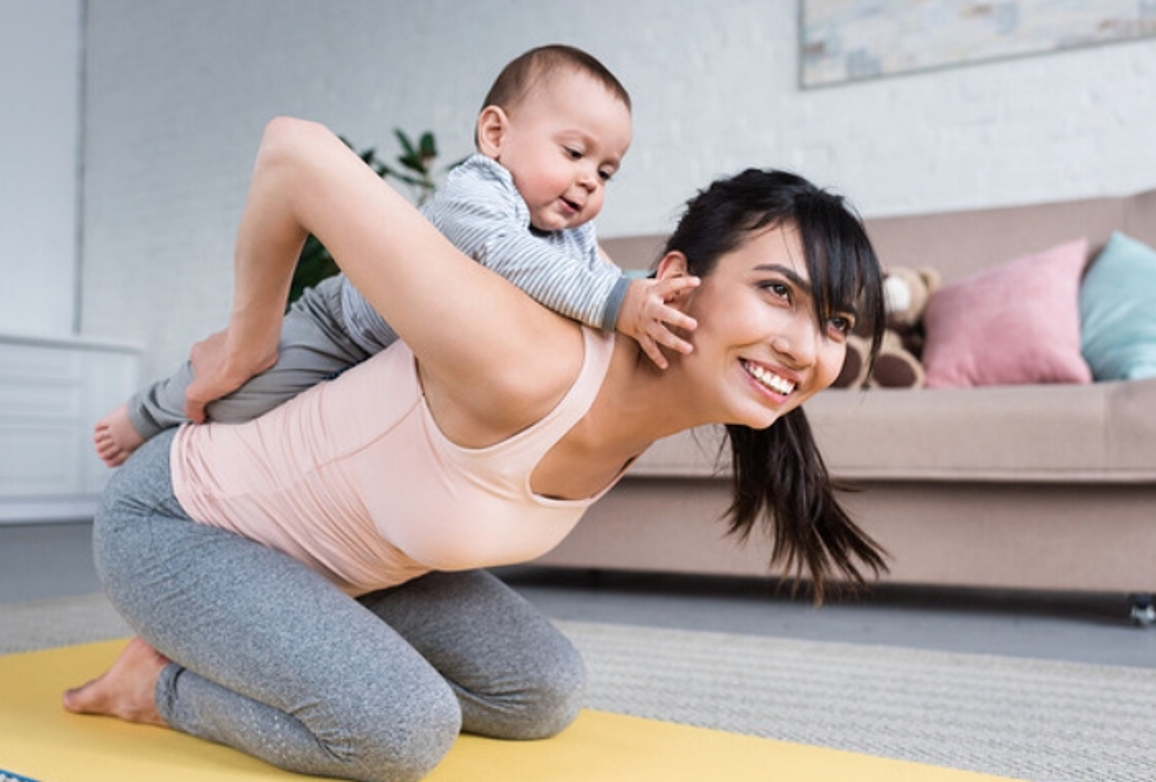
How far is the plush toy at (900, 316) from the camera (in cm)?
294.6
